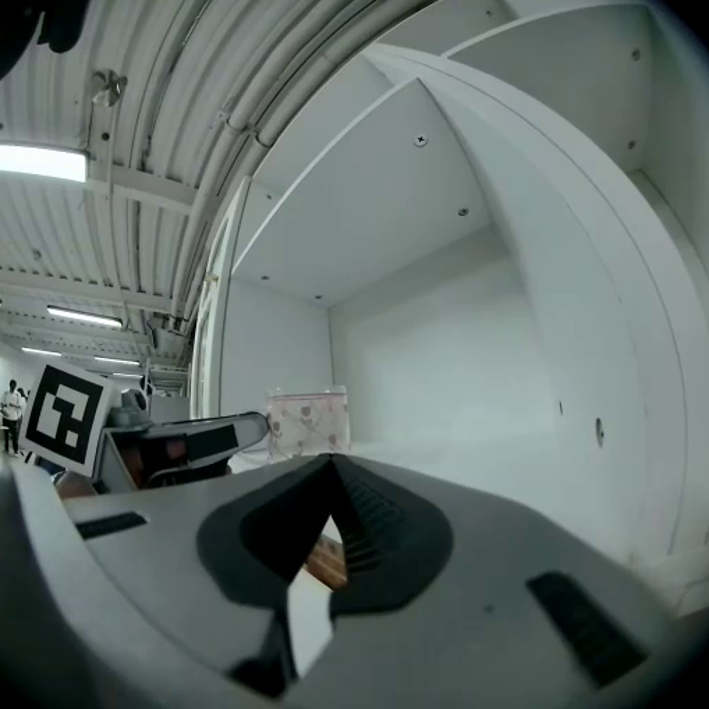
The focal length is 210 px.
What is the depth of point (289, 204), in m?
0.226
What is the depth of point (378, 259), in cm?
34.3
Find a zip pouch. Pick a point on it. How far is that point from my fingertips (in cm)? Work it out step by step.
Where the fingertips would meet: pixel (318, 450), depth ≈ 10.7 cm
Zip pouch: pixel (307, 419), depth ≈ 19.4 cm
Ahead = object depth − fingertip depth = 19.4 − 10.7 = 8.7 cm
Right of the fingertips ≈ -1.6 cm
Down from the fingertips ≈ 1.2 cm
Distance = √(ahead² + right² + down²) = √(8.7² + (-1.6)² + 1.2²) = 8.9 cm
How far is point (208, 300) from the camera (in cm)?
42.9
